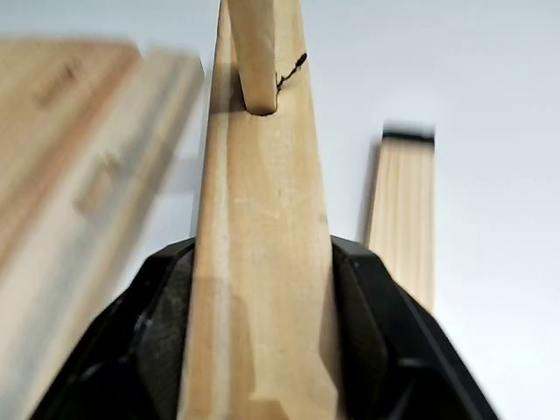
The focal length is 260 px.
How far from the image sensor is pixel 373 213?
0.125m

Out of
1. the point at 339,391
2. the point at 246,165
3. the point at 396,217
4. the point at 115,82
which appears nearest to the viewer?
the point at 339,391

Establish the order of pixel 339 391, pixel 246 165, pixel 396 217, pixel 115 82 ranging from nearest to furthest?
pixel 339 391
pixel 246 165
pixel 396 217
pixel 115 82

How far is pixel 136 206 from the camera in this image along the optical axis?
0.131 meters

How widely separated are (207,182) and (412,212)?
0.305 feet

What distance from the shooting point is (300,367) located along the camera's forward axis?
0.067 metres

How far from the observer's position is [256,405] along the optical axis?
6.4 centimetres

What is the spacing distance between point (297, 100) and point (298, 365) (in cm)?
9.0

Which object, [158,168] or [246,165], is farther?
[158,168]

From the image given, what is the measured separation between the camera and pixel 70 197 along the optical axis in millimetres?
121

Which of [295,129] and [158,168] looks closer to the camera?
[295,129]

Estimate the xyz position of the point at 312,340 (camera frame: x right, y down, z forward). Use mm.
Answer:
(10, 30, 70)

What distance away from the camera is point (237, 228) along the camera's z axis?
0.272ft

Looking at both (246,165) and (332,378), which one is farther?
(246,165)

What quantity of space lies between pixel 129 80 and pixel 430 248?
189mm

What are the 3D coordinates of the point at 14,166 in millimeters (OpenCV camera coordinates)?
(-130, -29, 130)

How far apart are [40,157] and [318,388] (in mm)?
163

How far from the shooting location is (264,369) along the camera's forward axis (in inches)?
2.62

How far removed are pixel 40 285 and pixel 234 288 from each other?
84 mm

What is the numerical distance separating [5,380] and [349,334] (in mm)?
114

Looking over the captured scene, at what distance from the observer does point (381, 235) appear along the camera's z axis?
0.119 metres

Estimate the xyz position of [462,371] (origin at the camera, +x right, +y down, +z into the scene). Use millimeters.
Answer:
(39, 31, 56)

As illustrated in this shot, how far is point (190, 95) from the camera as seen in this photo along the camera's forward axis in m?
0.168
